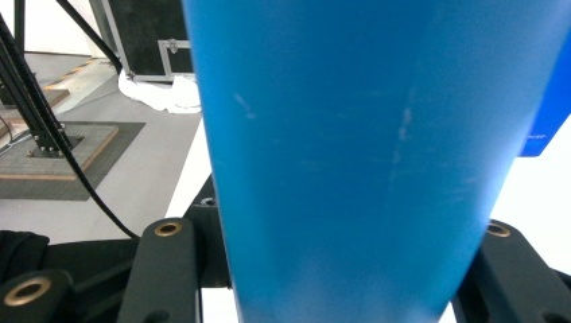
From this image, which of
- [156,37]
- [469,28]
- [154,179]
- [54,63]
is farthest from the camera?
[54,63]

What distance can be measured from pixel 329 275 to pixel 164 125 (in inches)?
72.38

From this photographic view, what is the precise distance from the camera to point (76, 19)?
1938mm

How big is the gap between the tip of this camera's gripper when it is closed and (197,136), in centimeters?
25.5

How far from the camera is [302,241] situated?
0.051 metres

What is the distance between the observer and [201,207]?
84 mm

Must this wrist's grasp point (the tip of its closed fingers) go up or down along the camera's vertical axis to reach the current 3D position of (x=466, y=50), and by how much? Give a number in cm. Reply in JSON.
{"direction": "up", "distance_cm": 2.0}

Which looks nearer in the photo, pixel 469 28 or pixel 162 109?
pixel 469 28

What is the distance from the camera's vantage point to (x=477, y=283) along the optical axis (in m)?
0.064

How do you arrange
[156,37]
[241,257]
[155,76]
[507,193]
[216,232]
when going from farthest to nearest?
[155,76] → [156,37] → [507,193] → [216,232] → [241,257]

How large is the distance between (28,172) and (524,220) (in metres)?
1.804

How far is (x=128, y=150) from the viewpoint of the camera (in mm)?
1538

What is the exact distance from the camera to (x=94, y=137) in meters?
1.608

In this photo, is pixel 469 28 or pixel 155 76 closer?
pixel 469 28

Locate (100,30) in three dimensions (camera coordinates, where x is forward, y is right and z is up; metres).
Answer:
(2.366, -1.505, 1.067)

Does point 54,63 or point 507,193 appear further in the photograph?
point 54,63

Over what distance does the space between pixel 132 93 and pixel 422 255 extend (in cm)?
228.1

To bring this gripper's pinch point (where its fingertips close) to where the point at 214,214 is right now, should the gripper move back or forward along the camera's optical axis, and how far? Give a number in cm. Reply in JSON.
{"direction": "back", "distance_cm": 2.9}

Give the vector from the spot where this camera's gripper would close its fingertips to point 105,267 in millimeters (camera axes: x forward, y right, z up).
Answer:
(219, -213, -115)

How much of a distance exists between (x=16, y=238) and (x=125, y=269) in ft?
1.277

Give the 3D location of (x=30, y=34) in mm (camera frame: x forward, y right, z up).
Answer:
(2714, -2373, 1183)

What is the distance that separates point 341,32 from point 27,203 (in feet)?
5.291

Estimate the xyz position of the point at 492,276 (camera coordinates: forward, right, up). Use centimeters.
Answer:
(5.9, 4.2, -2.4)

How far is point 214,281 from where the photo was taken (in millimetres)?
80

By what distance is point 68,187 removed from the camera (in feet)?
4.240

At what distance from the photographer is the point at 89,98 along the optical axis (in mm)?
2017
